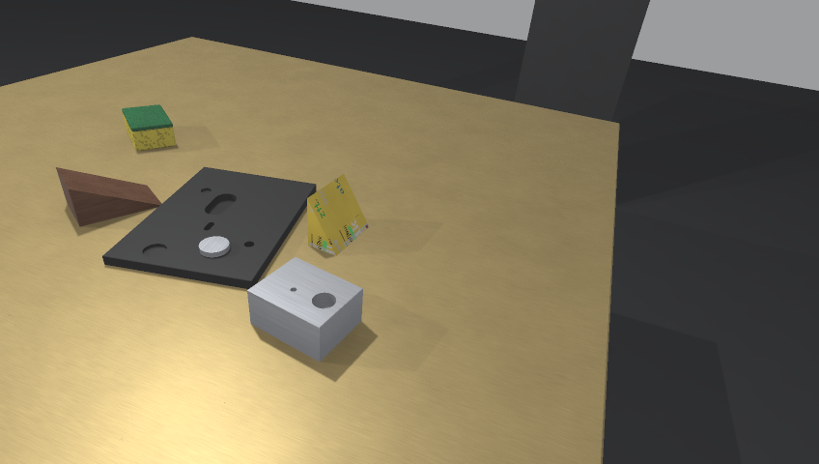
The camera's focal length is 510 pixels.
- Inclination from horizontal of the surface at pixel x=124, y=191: 28 degrees
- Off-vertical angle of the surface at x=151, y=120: 90 degrees
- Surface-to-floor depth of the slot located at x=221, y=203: 9 millimetres
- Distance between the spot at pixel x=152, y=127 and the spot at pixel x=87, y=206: 211 millimetres
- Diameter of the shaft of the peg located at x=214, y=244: 31 millimetres
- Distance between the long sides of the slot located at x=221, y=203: 27 millimetres
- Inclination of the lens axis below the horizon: 33 degrees
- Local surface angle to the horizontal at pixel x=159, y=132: 89 degrees
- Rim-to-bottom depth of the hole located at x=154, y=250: 4 millimetres
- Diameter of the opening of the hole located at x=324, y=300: 22 millimetres
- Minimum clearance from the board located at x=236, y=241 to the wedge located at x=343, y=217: 29 millimetres
